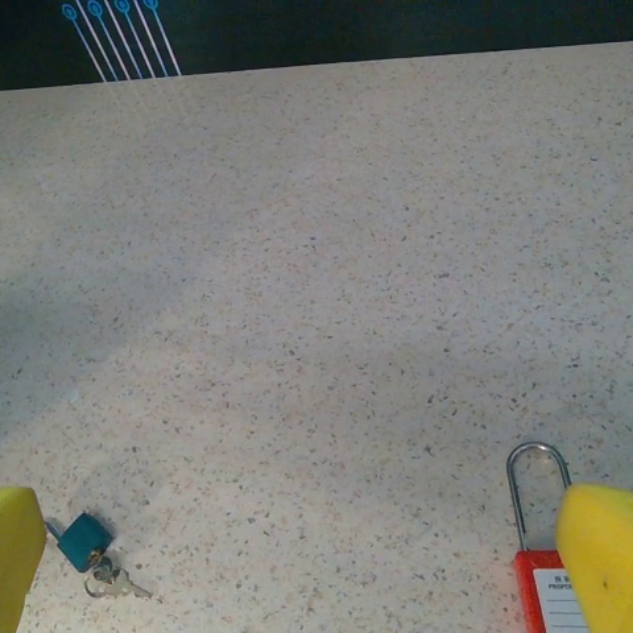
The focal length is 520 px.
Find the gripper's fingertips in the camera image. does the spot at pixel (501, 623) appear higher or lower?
Lower.
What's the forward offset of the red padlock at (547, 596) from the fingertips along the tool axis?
About 8.3 centimetres.
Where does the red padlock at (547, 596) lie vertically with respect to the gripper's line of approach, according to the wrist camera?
14.0 centimetres down.
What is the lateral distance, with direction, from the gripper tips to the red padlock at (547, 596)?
11.4 centimetres right.
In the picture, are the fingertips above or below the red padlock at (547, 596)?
Above.
